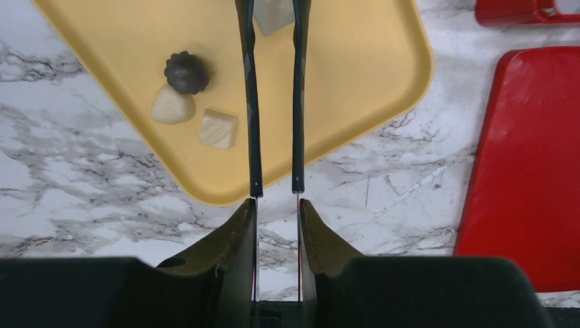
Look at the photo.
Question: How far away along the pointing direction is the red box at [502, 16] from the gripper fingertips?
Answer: 0.119 m

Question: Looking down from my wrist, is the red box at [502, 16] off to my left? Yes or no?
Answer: No

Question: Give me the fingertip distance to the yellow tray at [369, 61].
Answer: 0.143 m

